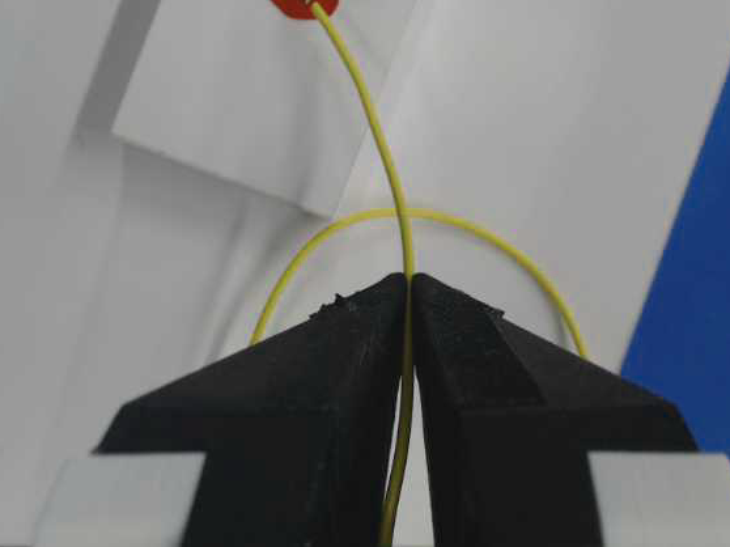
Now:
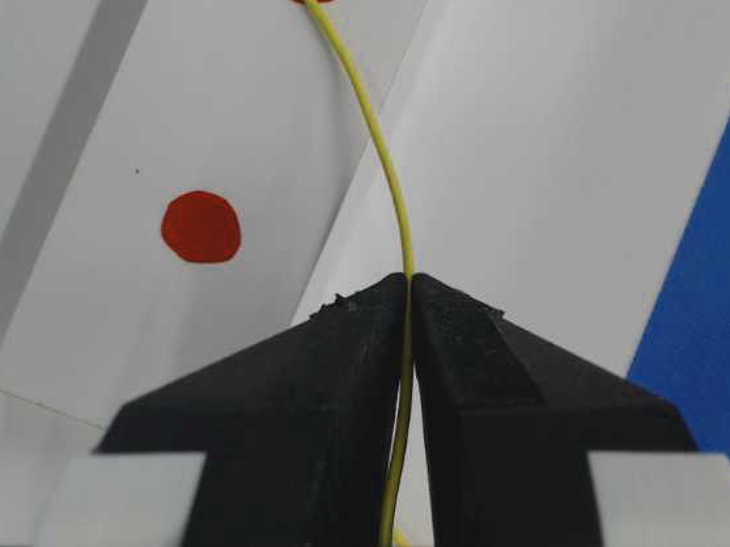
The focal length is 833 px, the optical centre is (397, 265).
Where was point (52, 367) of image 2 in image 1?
[172, 115]
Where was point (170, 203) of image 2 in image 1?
out of view
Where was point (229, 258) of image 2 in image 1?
[328, 15]
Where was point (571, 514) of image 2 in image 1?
on the gripper
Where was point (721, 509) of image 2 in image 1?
on the gripper
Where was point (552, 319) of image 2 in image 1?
[621, 97]
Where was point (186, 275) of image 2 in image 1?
[289, 31]
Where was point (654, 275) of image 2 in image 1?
[714, 56]
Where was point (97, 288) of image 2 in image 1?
[210, 42]
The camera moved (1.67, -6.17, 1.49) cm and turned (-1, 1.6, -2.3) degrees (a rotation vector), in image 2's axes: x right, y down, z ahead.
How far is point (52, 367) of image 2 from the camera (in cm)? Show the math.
In image 1: (172, 115)
Lens distortion: small
Corrected for the turn = (172, 115) rotated by (1, -1.6, 2.3) degrees = (153, 89)
Parallax in y = 89 − 367 = -278 px
Pixels from centre = 89 − 265 = -176 px
Depth = (focal length × move down − pixels from centre × move ahead) ÷ parallax = (833 × (-6.17) − (-176) × 1.49) ÷ (-278) = (-5139.61 − (-262.24)) ÷ (-278) = -4877.37 ÷ (-278) = 17.5 cm
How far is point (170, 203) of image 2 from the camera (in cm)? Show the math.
In image 1: out of view, so can't triangulate
Estimated depth ≈ 17.7 cm
